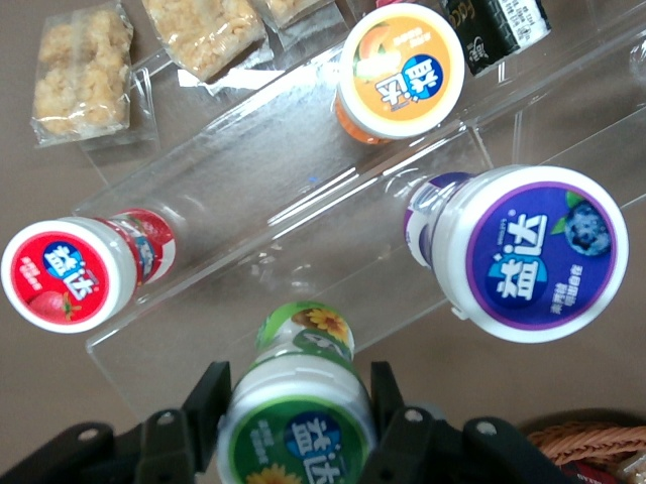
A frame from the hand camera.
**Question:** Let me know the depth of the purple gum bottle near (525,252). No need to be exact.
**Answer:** roughly 115mm

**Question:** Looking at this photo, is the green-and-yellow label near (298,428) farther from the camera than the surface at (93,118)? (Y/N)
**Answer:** N

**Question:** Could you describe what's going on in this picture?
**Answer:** Several small plastic bottles with colorful round caps, decorated with fruit or flower pictures, lie on and around clear plastic trays. Clear-wrapped, pale yellow crispy-looking snacks sit at the top left, and part of a woven basket shows at the bottom right. A black gripper reaches in from the bottom edge, around the bottle with the green cap.

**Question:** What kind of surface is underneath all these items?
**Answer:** They are on a plain brownish-grey surface, with clear plastic trays under some of them.

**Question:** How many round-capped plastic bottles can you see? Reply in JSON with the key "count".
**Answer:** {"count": 4}

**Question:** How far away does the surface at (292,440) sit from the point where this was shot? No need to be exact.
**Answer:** roughly 122mm

